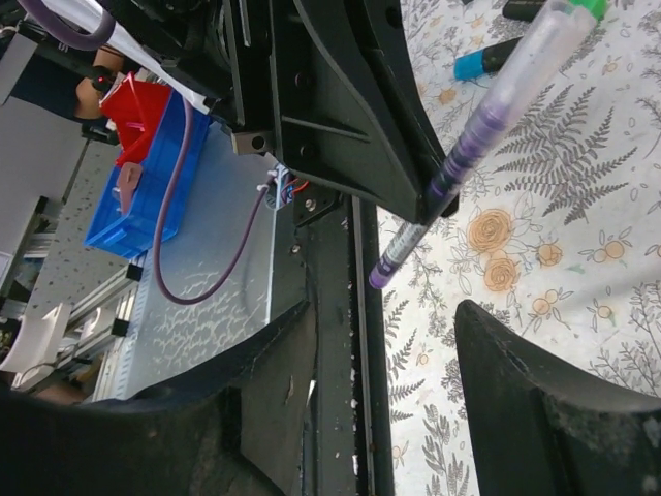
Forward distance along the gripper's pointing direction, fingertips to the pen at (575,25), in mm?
18mm
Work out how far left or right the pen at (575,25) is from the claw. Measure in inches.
1.6in to the right
